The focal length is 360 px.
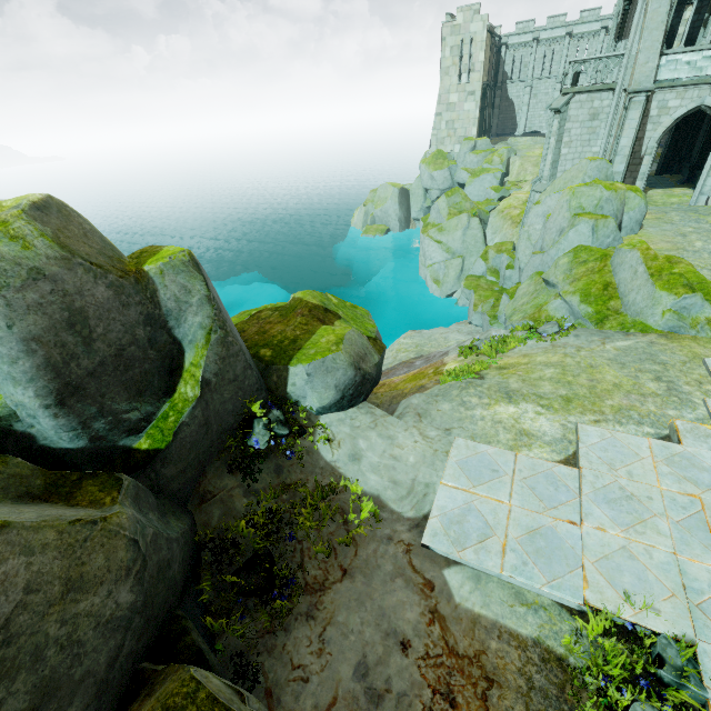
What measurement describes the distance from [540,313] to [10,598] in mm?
15177

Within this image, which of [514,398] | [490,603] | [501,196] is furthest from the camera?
[501,196]

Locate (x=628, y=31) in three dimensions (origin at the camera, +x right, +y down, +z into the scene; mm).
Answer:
(15751, -18703, 20531)

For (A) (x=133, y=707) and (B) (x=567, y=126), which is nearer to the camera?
(A) (x=133, y=707)

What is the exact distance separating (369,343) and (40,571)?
6.23 meters

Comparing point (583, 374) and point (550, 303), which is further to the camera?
point (550, 303)

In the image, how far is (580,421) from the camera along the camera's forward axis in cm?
743

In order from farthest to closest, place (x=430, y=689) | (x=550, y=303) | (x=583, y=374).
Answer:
(x=550, y=303) → (x=583, y=374) → (x=430, y=689)

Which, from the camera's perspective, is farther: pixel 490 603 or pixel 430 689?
pixel 490 603

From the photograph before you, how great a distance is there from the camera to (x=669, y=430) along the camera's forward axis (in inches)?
276

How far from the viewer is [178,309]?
5297 millimetres

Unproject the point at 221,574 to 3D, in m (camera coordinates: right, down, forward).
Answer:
(-1.90, 3.11, 5.04)

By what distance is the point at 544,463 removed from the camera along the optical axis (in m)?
6.49

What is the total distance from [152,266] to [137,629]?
14.2 ft

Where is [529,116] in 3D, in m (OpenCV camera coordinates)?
(24.22, -33.36, 49.53)

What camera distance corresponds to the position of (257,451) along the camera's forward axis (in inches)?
242

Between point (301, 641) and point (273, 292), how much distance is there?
33559mm

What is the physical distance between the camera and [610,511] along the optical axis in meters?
5.57

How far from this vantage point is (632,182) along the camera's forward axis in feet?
68.3

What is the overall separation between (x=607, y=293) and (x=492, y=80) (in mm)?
52651

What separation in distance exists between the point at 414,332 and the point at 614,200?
12488mm

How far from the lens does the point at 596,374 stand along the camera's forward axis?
8.64m

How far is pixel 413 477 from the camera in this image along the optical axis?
6613mm
